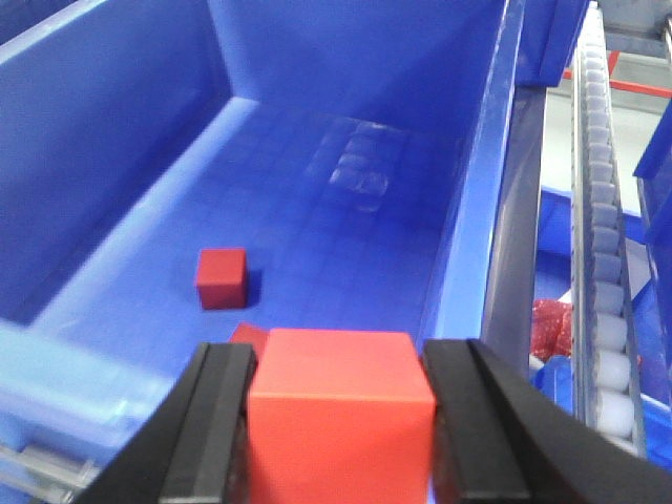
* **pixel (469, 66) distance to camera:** 545 mm
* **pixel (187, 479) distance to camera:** 73 mm
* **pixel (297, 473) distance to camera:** 96 mm
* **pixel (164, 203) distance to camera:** 515 mm
